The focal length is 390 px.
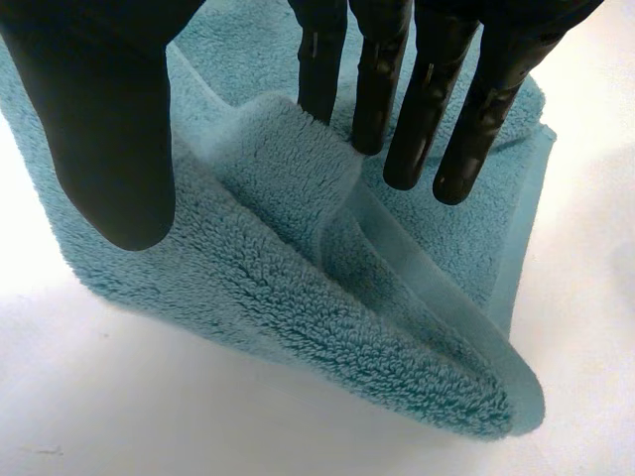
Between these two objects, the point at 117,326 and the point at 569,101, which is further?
the point at 569,101

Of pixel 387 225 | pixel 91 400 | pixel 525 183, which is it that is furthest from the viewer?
pixel 525 183

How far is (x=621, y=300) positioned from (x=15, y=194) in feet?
1.074

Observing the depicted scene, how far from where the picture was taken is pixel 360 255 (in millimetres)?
182

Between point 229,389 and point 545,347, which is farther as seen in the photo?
point 545,347

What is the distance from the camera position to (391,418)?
166 mm

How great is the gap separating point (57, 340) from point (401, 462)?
14.5 centimetres

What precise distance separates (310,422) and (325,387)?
0.050ft

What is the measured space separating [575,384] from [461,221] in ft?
0.334

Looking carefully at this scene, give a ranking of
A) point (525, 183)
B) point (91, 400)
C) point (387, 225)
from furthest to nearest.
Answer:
point (525, 183)
point (387, 225)
point (91, 400)

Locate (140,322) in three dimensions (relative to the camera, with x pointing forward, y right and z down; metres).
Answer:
(0.157, -0.070, 0.035)

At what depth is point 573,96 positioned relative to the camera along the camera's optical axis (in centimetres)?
32.8

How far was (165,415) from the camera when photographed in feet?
0.478

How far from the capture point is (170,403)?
0.484 feet

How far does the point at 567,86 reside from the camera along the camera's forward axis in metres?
0.332

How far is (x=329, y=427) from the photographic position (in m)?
0.158

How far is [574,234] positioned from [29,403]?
299 mm

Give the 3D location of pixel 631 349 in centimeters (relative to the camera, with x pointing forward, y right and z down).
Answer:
(22.2, 18.2, 6.6)

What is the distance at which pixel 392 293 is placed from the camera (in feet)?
0.564

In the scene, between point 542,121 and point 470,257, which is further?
point 542,121

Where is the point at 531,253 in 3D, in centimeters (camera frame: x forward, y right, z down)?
(23.2, 13.0, 1.1)

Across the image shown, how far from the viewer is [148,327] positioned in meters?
0.157

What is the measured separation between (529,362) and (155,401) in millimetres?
178
